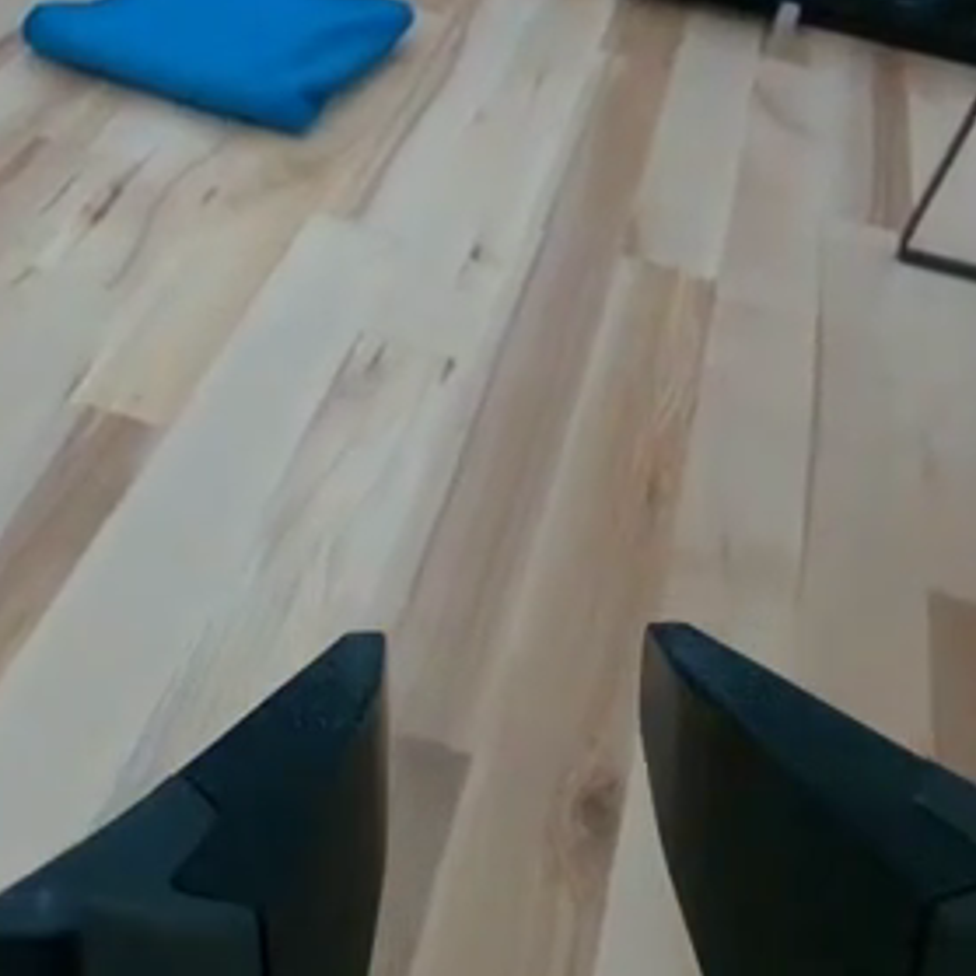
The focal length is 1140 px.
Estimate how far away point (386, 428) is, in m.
0.406
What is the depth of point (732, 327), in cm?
47.4
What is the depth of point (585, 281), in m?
0.482
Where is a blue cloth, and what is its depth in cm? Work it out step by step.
Location: (243, 43)
Opposite edges: (60, 0), (367, 71)
Apparent size = √((367 - 60)² + (71 - 0)²) = 315 px
Actual size ≈ 15.7 cm
Distance = focal length · actual size / apparent size = 1140 · 15.7 / 315 = 56.8 cm
